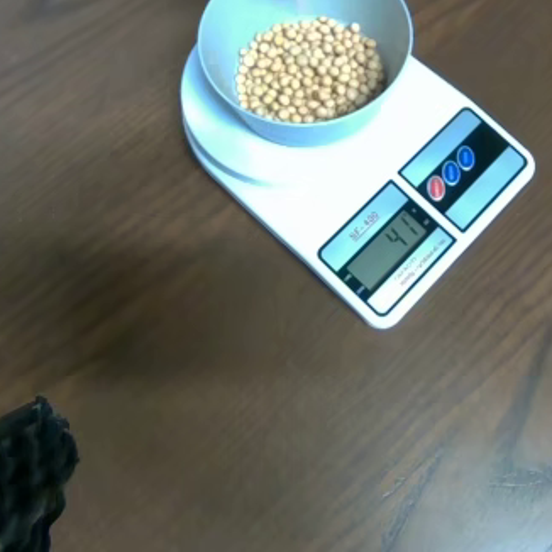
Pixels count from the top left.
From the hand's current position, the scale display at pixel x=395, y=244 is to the right.
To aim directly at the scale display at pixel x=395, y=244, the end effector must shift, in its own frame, down.
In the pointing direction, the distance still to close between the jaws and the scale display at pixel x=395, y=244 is 9 in.
